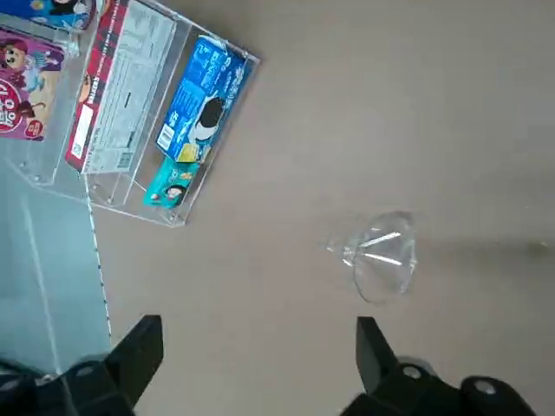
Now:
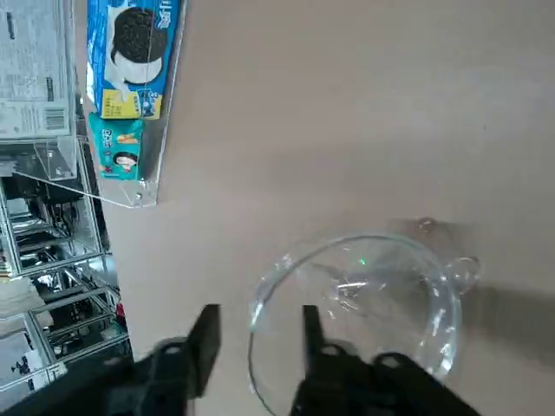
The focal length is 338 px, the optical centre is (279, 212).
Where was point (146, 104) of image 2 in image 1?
[200, 153]
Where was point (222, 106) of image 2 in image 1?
[268, 157]
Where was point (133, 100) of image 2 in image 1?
[195, 150]
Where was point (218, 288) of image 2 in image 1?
[253, 275]
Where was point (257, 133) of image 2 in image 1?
[298, 173]
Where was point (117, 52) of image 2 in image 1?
[199, 121]
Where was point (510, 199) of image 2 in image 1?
[430, 199]
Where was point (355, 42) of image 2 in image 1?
[362, 135]
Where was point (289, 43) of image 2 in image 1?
[323, 130]
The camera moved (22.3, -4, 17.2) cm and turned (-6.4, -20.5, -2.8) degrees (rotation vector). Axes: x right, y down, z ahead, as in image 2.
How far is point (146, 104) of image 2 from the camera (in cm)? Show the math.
Match in image 1: (200, 153)
Lens distortion: small
Without the rotation = (200, 153) rotated by (6.4, 20.5, 2.8) degrees = (326, 113)
Parallax in x = 326 - 146 = 180 px
Pixels from centre = 326 - 279 = 47 px
Depth = (focal length * move right - pixels from centre * move ahead) / parallax = (338 * 22.3 - 47 * 17.2) / 180 = (7537.4 - 808.4) / 180 = 6729 / 180 = 37.4 cm
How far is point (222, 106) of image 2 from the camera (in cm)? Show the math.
Match in image 1: (268, 157)
Lens distortion: small
Without the rotation = (268, 157) rotated by (6.4, 20.5, 2.8) degrees = (398, 115)
Parallax in x = 398 - 222 = 176 px
Pixels from centre = 398 - 279 = 119 px
Depth = (focal length * move right - pixels from centre * move ahead) / parallax = (338 * 22.3 - 119 * 17.2) / 176 = (7537.4 - 2046.8) / 176 = 5490.6 / 176 = 31.2 cm
